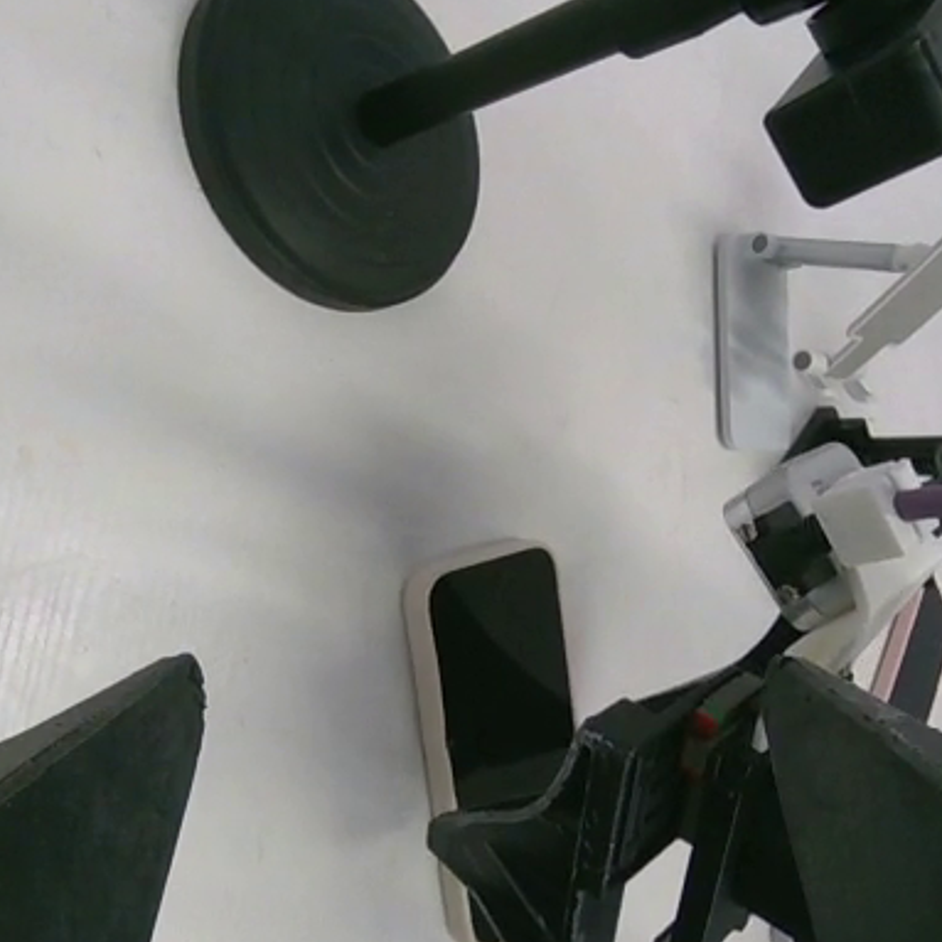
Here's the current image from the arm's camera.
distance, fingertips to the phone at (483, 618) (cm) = 20.9
